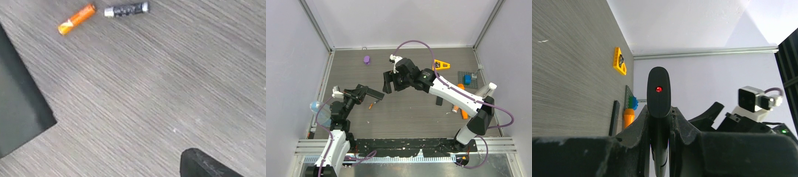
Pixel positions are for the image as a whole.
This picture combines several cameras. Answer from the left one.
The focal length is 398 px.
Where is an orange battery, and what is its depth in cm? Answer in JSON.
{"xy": [77, 19], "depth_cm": 38.9}
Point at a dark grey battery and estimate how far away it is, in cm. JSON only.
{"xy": [126, 8], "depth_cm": 36.9}
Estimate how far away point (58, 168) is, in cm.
42.2
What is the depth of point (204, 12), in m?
0.350
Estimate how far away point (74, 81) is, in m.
0.406
